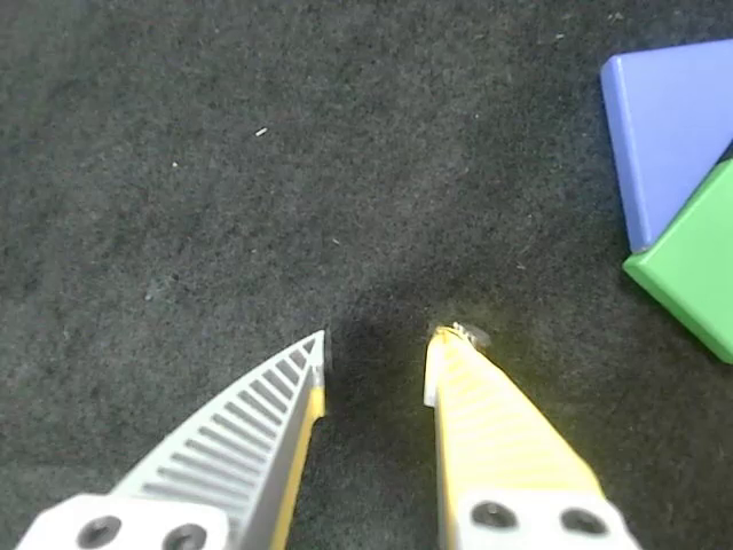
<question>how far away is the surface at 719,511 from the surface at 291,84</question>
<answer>15.2 cm</answer>
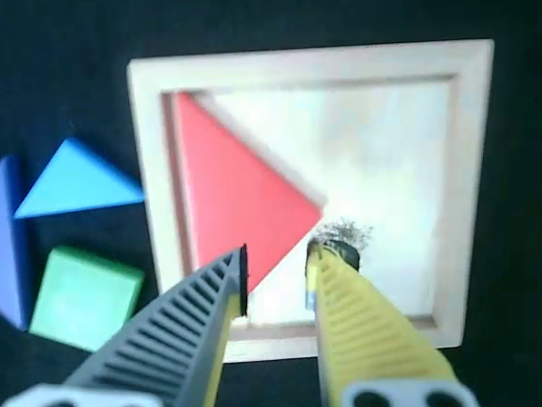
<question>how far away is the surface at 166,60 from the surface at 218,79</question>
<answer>1.8 cm</answer>
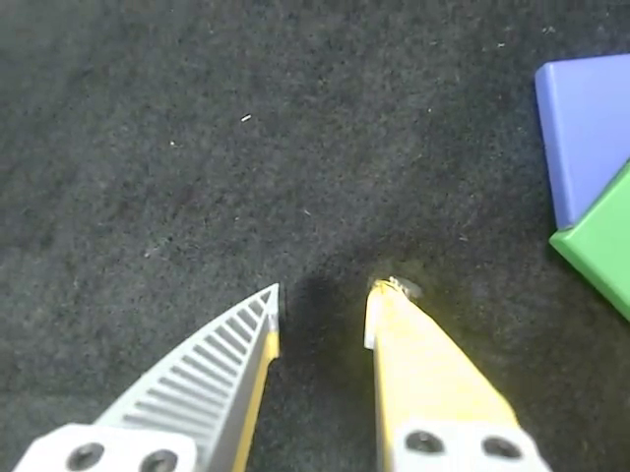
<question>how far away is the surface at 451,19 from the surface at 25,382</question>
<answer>17.2 cm</answer>
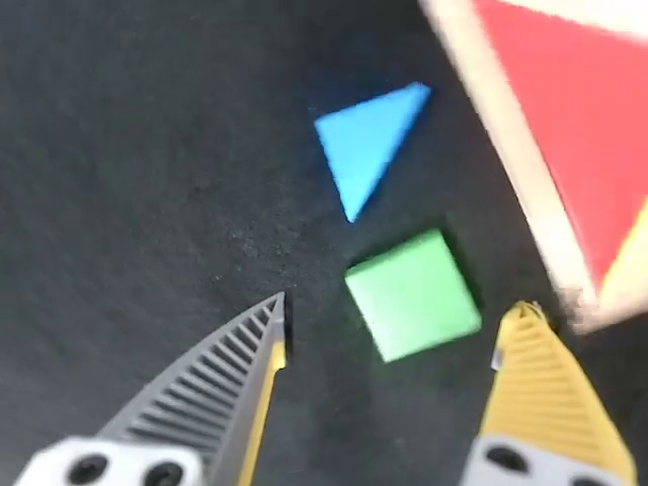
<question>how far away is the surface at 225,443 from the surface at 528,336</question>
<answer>7.7 cm</answer>
